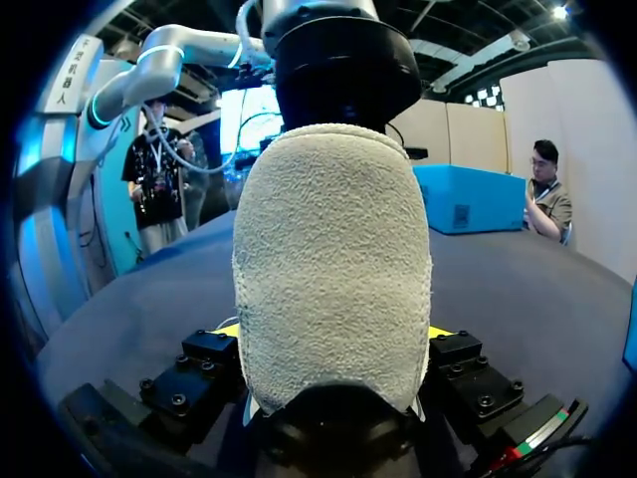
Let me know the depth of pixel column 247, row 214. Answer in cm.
Around 6.5 cm.
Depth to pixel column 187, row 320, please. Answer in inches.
Somewhere near 6.2 in.
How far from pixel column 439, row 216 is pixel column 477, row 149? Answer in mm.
Around 2381 mm, point to point.
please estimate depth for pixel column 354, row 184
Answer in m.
Approximately 0.061 m.
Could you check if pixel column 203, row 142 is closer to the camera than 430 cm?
Yes
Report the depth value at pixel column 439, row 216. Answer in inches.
15.9 in.
